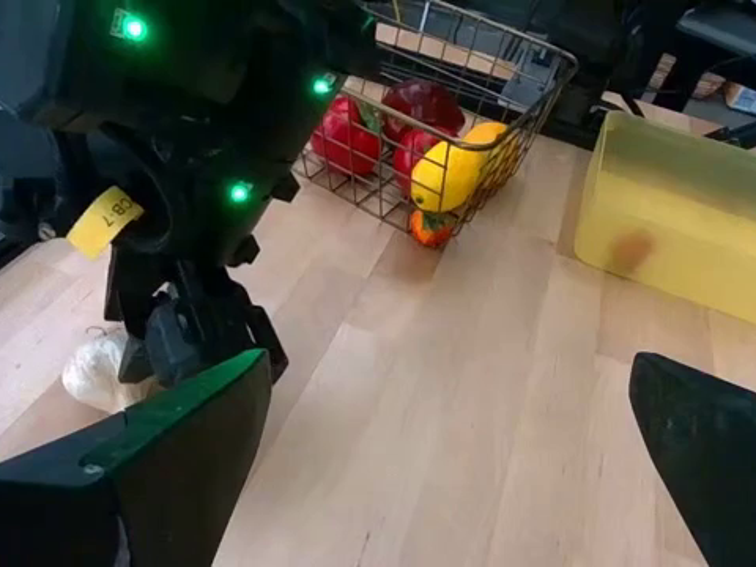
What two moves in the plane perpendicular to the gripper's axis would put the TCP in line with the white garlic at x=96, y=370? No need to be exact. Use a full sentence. In gripper coordinates, pointing the fingers straight at the white garlic at x=96, y=370 calls for a shift of 18 cm to the left and 8 cm down.
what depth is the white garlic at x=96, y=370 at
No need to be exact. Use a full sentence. Looking through the camera, the white garlic at x=96, y=370 is about 28 cm away.
